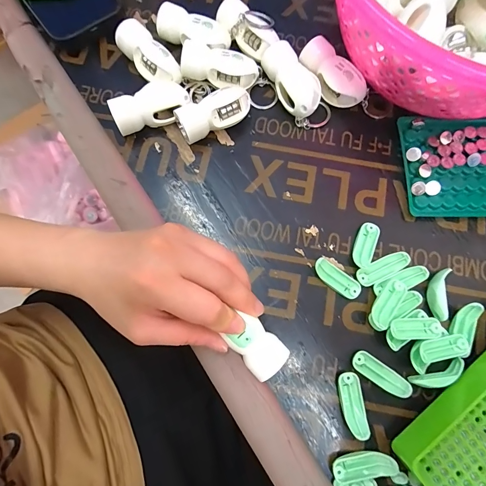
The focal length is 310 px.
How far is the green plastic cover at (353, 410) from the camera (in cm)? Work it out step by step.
Opposite edges: (346, 371), (361, 441)
Real size: about 5.1 cm
Size in pixels = sqrt((361 - 346)^2 + (441 - 371)^2) = 72 px
Depth = focal length * real size / size in pixels = 310 * 5.1 / 72 = 22.0 cm
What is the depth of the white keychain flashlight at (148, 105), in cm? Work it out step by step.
Opposite edges: (115, 122), (187, 91)
Real size: about 6.9 cm
Size in pixels = sqrt((187 - 115)^2 + (122 - 91)^2) = 78 px
Depth = focal length * real size / size in pixels = 310 * 6.9 / 78 = 27.4 cm
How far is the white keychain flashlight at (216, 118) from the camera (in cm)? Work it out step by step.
Opposite edges: (179, 128), (249, 96)
Real size: about 6.7 cm
Size in pixels = sqrt((249 - 179)^2 + (128 - 96)^2) = 77 px
Depth = focal length * real size / size in pixels = 310 * 6.7 / 77 = 27.0 cm
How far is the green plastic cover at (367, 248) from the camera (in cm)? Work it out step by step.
Opposite edges: (372, 223), (358, 267)
Real size: about 3.8 cm
Size in pixels = sqrt((372 - 358)^2 + (267 - 223)^2) = 46 px
Depth = focal length * real size / size in pixels = 310 * 3.8 / 46 = 25.6 cm
